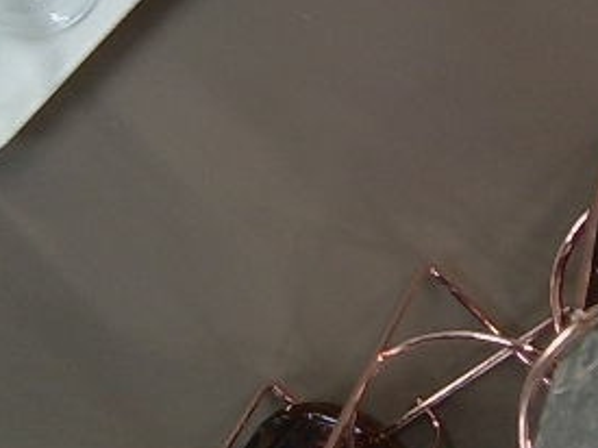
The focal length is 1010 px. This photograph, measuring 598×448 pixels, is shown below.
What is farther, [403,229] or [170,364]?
[170,364]

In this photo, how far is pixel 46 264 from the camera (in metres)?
0.409

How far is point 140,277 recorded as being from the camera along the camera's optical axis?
15.68 inches

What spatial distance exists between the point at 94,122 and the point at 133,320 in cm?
8.3

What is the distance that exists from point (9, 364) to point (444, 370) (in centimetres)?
18.4

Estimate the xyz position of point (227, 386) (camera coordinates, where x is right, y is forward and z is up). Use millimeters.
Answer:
(-28, 410, -63)

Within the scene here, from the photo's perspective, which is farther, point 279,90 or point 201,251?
point 201,251

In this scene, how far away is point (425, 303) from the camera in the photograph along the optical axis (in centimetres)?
36.4

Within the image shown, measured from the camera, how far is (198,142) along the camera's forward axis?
0.362 metres

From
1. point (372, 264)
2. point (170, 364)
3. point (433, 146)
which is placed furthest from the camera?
point (170, 364)

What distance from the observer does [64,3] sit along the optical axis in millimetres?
347

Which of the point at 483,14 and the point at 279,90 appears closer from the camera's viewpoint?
the point at 483,14

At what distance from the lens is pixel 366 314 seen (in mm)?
374

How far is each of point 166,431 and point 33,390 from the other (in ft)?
0.195

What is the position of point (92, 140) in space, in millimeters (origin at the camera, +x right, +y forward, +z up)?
(-75, 376, 31)

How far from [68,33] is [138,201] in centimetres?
6.7

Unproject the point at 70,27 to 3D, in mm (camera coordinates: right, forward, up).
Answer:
(-78, 352, 68)

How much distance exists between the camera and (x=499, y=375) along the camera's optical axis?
37.0 centimetres

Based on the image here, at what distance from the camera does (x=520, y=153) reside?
326 mm

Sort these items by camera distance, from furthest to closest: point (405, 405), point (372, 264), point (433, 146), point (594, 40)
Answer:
point (405, 405), point (372, 264), point (433, 146), point (594, 40)

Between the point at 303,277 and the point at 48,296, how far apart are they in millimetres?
108

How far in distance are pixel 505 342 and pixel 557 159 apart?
7.5cm

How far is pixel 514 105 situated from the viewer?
31.9 cm
